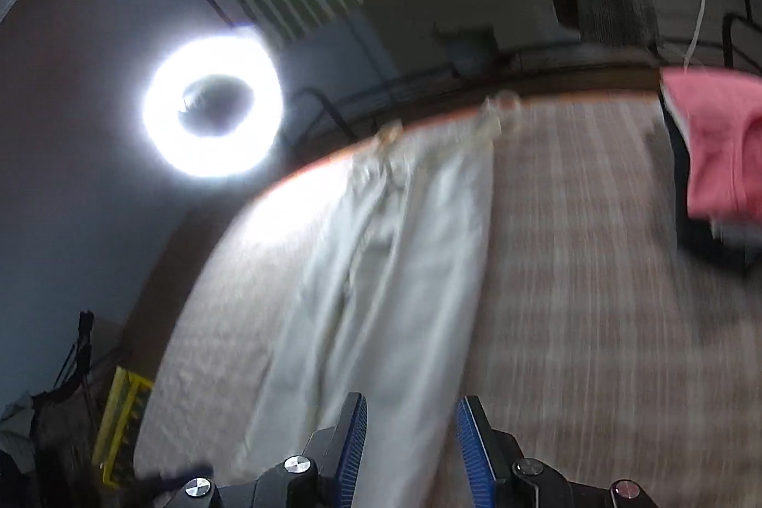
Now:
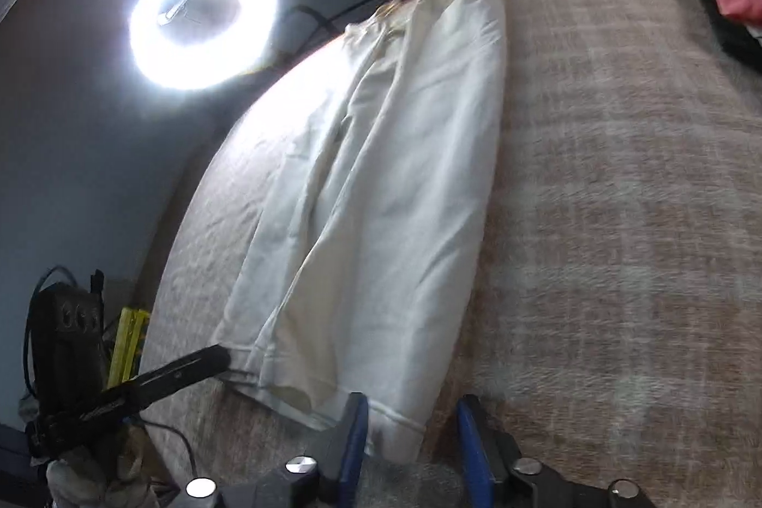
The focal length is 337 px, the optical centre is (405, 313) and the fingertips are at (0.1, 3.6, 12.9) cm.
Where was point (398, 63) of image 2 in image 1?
[395, 235]
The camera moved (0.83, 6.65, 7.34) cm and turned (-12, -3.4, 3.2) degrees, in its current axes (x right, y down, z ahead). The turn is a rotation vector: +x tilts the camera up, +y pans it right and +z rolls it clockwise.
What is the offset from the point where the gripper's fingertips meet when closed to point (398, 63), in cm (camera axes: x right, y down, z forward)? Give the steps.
Same point in image 1: (395, 235)
Lens distortion: too large to triangulate
Depth ≈ 21.7 cm
Right of the camera ≈ -0.5 cm
Down from the camera ≈ -20.2 cm
Offset = (right, down, depth) - fingertips = (-0.5, -20.2, 21.7) - (0.1, 3.6, 12.9) = (-0.6, -23.8, 8.8) cm
Between the fingers? no
